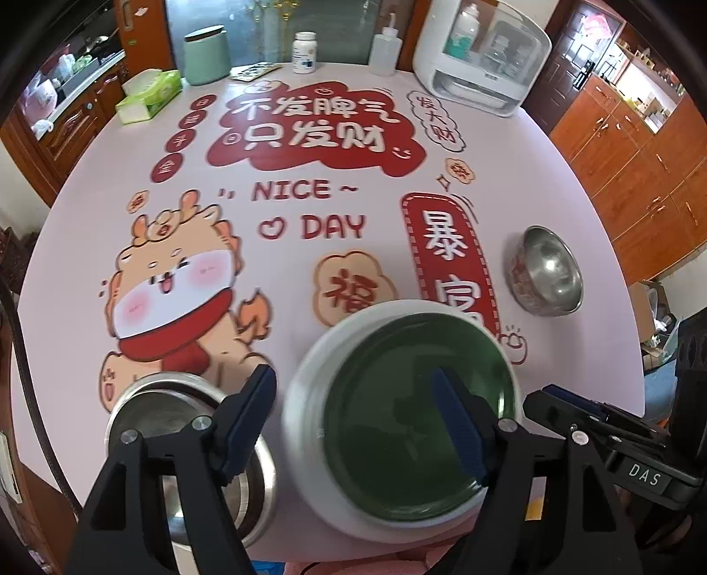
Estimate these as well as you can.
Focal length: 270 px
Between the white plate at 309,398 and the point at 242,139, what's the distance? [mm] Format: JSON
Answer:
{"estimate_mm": 361}
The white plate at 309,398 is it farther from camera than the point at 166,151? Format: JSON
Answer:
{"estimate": false}
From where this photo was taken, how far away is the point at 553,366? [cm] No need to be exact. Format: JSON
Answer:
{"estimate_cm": 26}
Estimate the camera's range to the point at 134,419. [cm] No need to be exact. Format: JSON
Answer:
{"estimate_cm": 14}
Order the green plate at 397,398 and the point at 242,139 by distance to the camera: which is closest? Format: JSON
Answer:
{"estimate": "green plate at 397,398"}
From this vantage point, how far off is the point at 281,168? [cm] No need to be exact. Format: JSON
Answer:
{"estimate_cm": 31}
